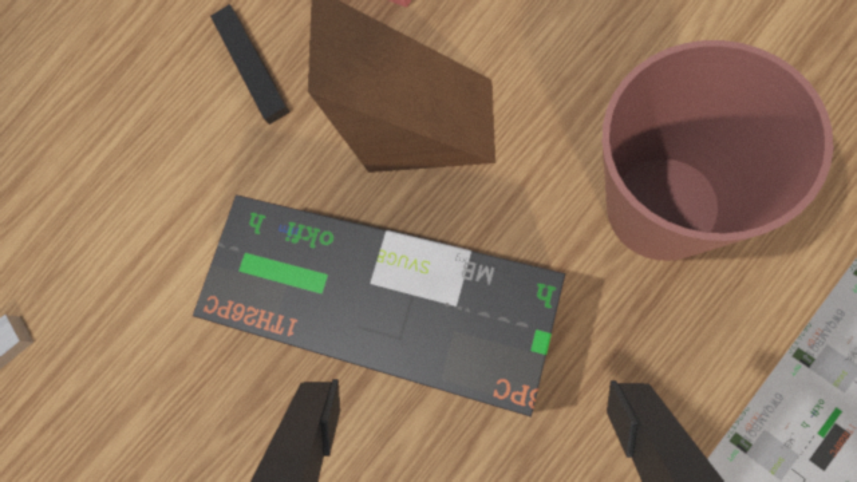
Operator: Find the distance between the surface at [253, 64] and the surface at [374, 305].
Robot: 0.209 metres
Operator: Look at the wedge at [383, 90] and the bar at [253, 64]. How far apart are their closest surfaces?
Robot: 0.055 metres
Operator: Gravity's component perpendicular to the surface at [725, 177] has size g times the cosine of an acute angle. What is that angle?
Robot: 82 degrees
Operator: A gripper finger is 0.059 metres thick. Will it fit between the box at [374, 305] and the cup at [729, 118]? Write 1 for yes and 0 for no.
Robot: 0
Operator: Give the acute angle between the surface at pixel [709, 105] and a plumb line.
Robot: 8 degrees
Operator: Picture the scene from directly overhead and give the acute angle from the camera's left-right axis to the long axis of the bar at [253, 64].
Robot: 61 degrees
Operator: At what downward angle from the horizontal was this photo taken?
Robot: 73 degrees
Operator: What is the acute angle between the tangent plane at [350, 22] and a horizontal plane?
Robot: 53 degrees
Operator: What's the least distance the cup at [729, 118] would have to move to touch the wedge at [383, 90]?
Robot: 0.070 metres
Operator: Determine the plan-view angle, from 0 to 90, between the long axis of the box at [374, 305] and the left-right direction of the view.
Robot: 16 degrees
